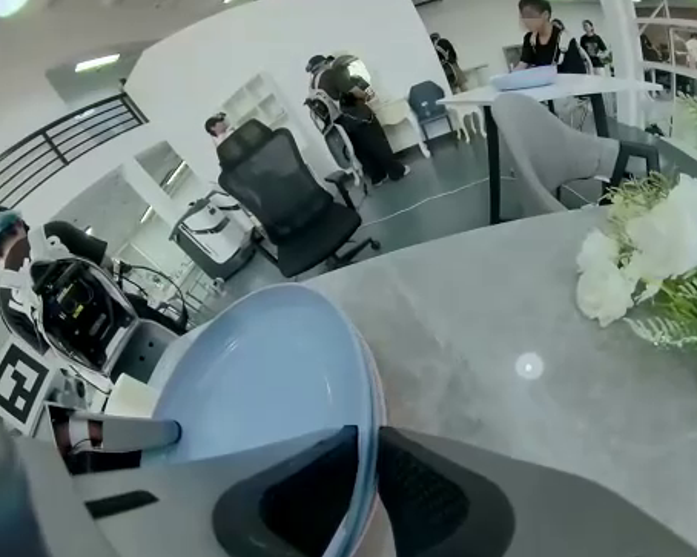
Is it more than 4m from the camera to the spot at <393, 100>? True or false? false
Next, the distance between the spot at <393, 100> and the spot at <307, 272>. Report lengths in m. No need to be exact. That's roughly 2.2m.
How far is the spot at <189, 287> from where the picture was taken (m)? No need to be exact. The spot at <189, 287> sits about 3.2m away.
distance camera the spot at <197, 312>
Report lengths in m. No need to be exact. About 3.2m.
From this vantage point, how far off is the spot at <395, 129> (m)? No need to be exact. Depth: 2.7m.
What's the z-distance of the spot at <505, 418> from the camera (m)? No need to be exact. Roughly 0.1m.
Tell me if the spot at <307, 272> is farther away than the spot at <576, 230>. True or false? true
